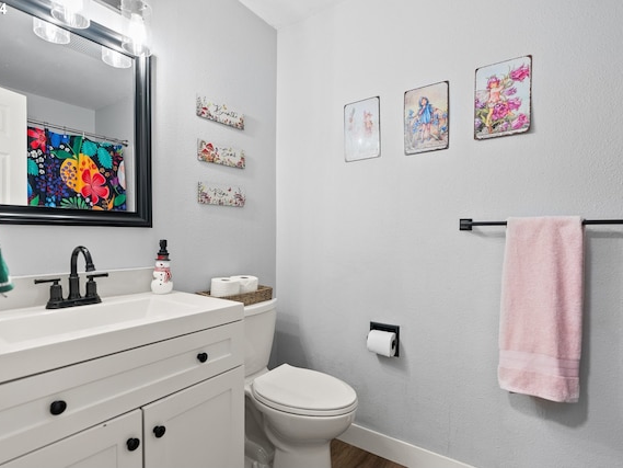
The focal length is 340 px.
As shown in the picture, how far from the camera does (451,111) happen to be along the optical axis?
161 centimetres

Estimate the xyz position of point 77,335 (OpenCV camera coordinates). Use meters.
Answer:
(-0.59, 0.26, 0.87)

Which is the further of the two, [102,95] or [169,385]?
[102,95]

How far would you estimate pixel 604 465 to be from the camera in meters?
1.29

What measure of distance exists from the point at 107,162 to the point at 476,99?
1615 millimetres

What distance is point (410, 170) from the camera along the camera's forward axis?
173 centimetres

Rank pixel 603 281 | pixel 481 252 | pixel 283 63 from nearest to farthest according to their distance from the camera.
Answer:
pixel 603 281 → pixel 481 252 → pixel 283 63

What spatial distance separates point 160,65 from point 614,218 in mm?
1981

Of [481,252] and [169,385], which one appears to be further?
[481,252]

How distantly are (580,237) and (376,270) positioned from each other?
0.87 metres

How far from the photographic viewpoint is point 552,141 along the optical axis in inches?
54.8

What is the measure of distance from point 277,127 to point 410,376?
164 centimetres

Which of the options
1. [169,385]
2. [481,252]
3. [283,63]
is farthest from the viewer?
[283,63]

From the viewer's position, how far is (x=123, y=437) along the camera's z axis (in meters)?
0.95

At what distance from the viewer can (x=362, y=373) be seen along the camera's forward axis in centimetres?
189

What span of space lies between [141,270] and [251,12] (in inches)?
63.2

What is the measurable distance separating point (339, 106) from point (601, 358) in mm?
1638

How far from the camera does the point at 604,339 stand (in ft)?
4.26

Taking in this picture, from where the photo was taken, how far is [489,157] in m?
1.52

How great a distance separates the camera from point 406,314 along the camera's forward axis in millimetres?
1741

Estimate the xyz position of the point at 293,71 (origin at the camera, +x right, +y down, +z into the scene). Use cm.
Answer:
(-11, -101, 214)

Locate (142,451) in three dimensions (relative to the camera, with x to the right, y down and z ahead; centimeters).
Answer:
(-49, 63, 100)
